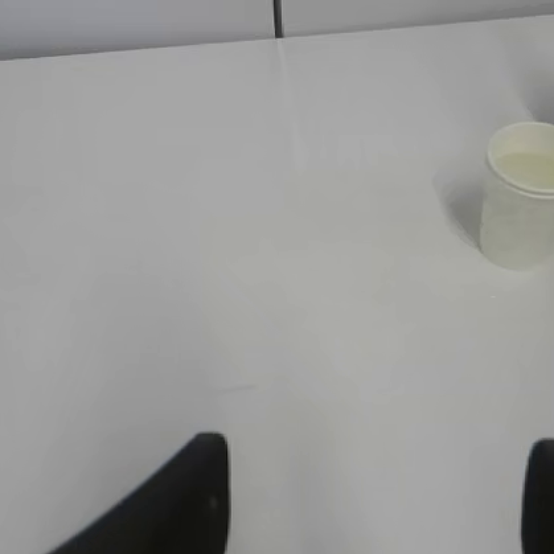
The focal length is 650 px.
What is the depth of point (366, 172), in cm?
54.1
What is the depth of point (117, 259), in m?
0.47
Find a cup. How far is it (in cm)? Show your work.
Location: (540, 164)
Edges: (531, 266), (543, 123)
Span in pixels = sqrt((543 - 531)^2 + (266 - 123)^2) = 144 px
Actual span ≈ 10.0 cm
Distance = focal length * actual span / span in pixels = 650 * 10.0 / 144 = 45.1 cm
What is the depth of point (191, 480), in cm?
9.7
